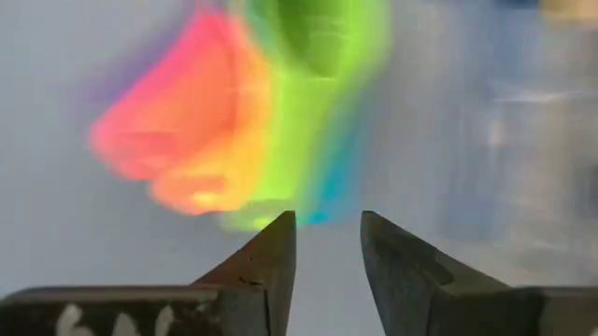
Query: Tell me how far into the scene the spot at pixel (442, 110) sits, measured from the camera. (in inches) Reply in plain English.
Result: From where the picture was taken, the spot at pixel (442, 110) is about 9.5 in away.
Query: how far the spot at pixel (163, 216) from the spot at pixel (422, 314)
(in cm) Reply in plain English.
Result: Measured point to point, the spot at pixel (163, 216) and the spot at pixel (422, 314) are 13.9 cm apart.
